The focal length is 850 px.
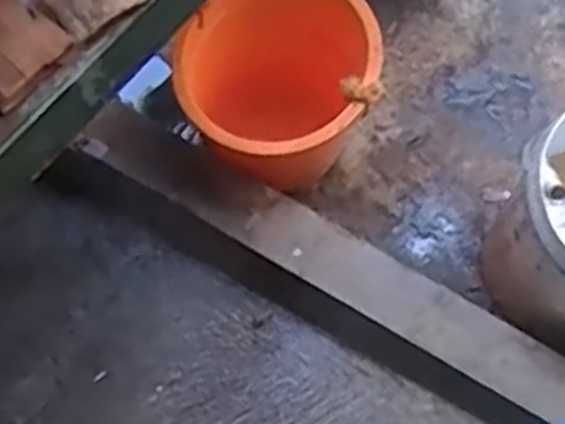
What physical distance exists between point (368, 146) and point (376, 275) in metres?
0.32

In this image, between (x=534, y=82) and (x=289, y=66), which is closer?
(x=289, y=66)

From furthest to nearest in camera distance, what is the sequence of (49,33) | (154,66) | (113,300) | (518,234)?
(154,66), (113,300), (518,234), (49,33)

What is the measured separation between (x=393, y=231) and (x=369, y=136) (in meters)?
0.18

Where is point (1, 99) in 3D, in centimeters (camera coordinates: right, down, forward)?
(-26.5, -10.6, 79.7)

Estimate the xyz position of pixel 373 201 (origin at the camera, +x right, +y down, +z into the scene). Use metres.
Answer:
(0.164, -0.018, 1.519)

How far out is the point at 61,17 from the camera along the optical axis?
833 mm

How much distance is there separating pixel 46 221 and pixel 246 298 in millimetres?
356

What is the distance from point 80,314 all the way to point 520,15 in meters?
0.99

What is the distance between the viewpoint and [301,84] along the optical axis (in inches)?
56.23

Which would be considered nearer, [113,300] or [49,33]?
[49,33]

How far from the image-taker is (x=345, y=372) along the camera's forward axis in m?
1.35

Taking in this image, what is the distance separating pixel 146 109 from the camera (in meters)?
1.61

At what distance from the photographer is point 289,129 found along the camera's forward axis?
146.7 cm

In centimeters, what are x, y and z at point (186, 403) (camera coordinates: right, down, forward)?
(-15.3, 30.5, 134.1)

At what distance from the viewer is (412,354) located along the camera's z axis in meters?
1.33

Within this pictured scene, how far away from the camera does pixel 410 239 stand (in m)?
1.48

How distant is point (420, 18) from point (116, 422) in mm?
929

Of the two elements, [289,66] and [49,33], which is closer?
[49,33]

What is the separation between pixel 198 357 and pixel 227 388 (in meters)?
0.07

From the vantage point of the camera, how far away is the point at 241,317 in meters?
1.37

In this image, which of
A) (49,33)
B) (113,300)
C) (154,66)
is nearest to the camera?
(49,33)

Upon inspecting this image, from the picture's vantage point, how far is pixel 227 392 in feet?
4.42
